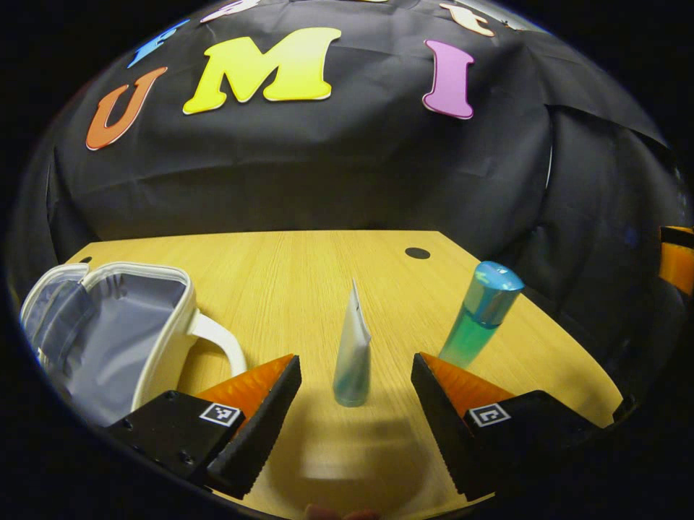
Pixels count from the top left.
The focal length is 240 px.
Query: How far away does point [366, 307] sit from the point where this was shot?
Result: Close to 0.275m.
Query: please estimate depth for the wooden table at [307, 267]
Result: I'd say 0.358m.
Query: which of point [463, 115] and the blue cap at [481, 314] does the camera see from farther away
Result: Farther: point [463, 115]
